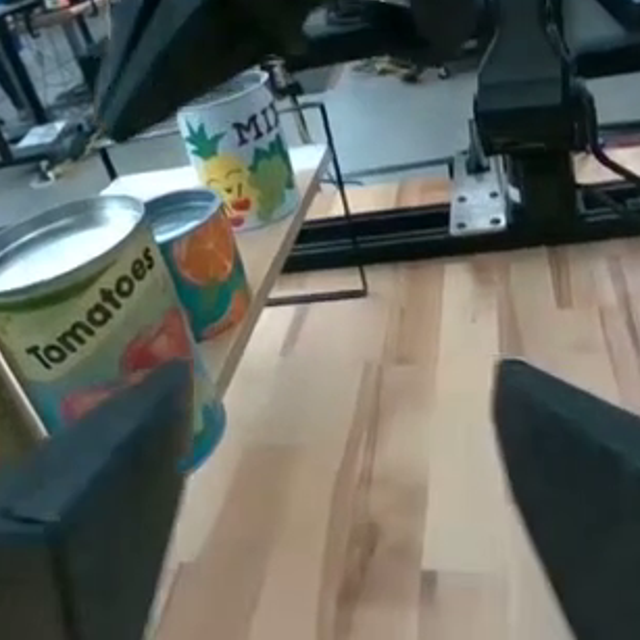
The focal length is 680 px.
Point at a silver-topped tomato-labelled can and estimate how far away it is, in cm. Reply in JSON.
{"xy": [65, 282], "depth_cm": 21.4}
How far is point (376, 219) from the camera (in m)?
0.684
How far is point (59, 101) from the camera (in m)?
4.498
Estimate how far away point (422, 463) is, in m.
0.425
